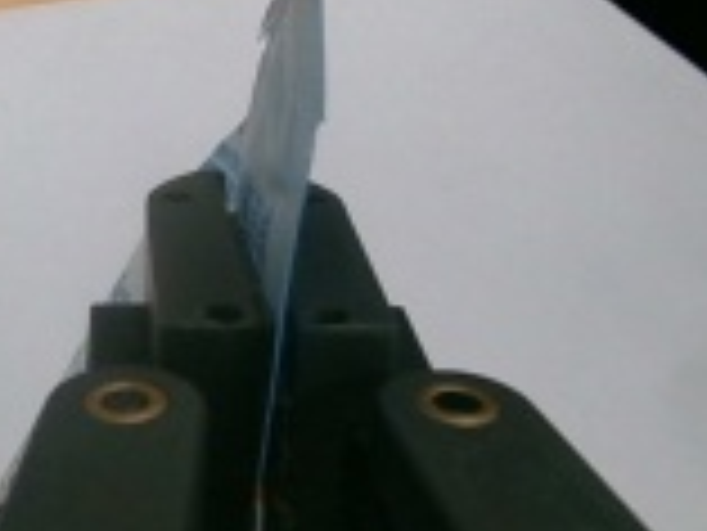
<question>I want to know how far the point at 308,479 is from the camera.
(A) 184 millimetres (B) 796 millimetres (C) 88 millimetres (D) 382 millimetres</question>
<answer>(C)</answer>
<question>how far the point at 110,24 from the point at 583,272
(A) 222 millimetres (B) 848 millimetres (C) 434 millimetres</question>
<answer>(A)</answer>
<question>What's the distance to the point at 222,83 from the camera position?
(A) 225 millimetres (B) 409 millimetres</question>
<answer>(B)</answer>
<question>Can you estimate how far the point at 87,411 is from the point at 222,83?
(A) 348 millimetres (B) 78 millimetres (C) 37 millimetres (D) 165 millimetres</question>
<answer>(A)</answer>
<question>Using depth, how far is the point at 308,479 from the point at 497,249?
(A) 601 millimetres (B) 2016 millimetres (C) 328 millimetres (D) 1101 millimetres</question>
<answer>(C)</answer>
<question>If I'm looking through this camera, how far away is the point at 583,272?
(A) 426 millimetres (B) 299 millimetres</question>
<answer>(A)</answer>
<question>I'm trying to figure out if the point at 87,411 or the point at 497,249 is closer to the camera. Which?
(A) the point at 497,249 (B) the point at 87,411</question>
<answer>(B)</answer>
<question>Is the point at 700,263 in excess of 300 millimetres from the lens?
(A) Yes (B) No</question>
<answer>(A)</answer>
